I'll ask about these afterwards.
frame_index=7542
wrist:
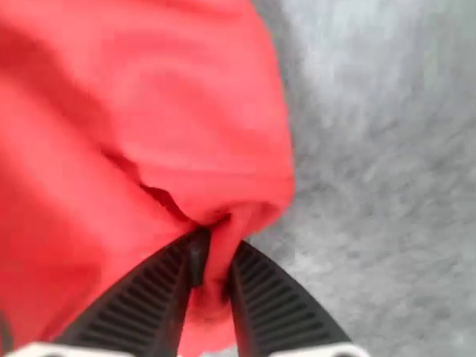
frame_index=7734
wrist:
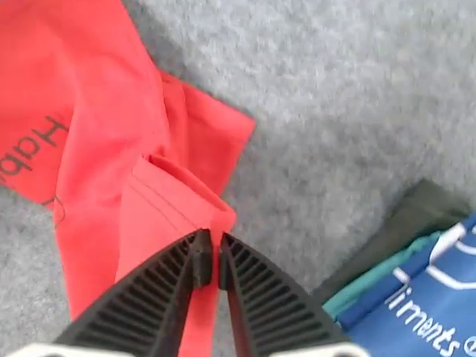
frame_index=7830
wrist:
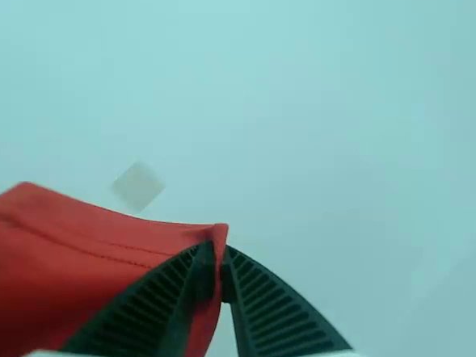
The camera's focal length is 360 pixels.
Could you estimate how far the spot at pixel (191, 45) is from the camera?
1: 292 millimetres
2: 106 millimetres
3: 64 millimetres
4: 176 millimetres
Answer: 1: 292 millimetres
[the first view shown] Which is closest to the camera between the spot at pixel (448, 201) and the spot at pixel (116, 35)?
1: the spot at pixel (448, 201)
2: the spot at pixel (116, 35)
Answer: 2: the spot at pixel (116, 35)
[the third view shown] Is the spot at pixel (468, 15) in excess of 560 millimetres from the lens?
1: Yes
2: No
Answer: 2: No
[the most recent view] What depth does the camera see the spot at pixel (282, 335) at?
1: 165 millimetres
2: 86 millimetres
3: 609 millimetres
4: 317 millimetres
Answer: 2: 86 millimetres
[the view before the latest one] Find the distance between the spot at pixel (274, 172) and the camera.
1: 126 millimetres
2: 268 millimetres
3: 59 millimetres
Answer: 2: 268 millimetres
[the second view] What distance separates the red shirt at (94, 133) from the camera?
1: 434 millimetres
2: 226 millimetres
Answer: 2: 226 millimetres
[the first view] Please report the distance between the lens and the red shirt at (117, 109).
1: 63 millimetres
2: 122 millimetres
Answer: 2: 122 millimetres
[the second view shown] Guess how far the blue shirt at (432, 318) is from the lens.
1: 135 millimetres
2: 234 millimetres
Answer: 2: 234 millimetres
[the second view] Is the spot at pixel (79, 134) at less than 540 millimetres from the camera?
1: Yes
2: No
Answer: 1: Yes
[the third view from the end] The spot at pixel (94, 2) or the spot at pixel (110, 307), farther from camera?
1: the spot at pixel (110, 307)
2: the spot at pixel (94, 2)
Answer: 2: the spot at pixel (94, 2)
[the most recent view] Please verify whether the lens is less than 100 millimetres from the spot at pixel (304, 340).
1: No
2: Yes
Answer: 2: Yes
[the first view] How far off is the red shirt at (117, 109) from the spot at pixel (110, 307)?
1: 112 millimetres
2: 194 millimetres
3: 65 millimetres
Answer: 3: 65 millimetres
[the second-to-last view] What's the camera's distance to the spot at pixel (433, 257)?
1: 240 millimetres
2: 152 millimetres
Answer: 1: 240 millimetres
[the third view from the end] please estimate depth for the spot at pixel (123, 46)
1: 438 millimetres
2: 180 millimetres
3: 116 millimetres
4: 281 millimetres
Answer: 3: 116 millimetres
